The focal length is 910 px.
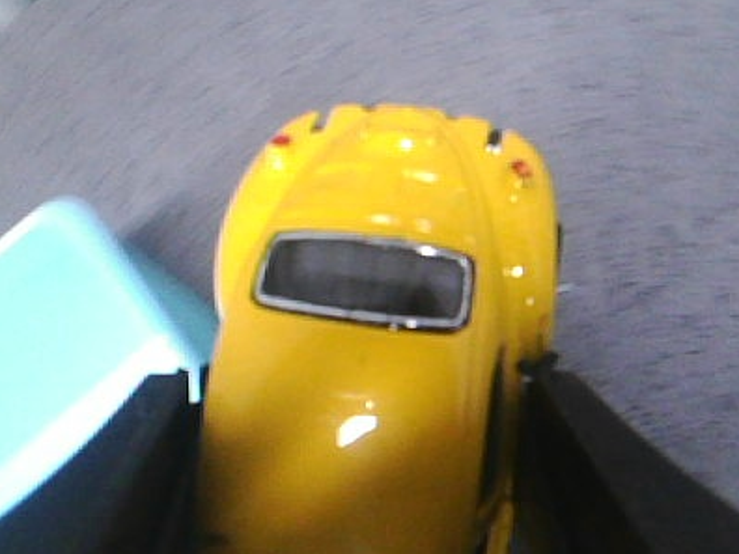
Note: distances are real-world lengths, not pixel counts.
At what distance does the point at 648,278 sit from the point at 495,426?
0.236 metres

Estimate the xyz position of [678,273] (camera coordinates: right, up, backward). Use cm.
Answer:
(11.0, 0.2, -32.9)

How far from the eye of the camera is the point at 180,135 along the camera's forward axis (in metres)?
0.405

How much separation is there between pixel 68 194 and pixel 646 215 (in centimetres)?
25.0

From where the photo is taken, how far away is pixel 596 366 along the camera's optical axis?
1.075ft

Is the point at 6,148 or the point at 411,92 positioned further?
the point at 6,148

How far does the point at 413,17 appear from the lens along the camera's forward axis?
0.388m

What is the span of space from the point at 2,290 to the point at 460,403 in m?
0.234

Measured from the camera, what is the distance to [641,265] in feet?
1.093

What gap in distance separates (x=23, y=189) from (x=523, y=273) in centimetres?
35.6

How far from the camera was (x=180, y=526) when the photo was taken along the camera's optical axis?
0.108 m

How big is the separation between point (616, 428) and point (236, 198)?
0.055m

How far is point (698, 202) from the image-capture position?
33.4 centimetres

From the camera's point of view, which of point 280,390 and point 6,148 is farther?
point 6,148

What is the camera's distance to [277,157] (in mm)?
121

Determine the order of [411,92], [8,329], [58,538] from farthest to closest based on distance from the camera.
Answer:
[411,92] → [8,329] → [58,538]

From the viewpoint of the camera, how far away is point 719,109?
34.1 cm

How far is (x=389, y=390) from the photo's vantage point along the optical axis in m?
0.104

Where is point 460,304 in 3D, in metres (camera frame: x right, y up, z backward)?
(0.010, -0.003, -0.106)

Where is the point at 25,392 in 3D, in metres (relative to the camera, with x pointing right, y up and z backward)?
(-0.131, -0.044, -0.352)

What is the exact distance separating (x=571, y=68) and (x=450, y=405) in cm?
28.5

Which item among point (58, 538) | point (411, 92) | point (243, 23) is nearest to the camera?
point (58, 538)

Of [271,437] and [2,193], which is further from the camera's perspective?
[2,193]
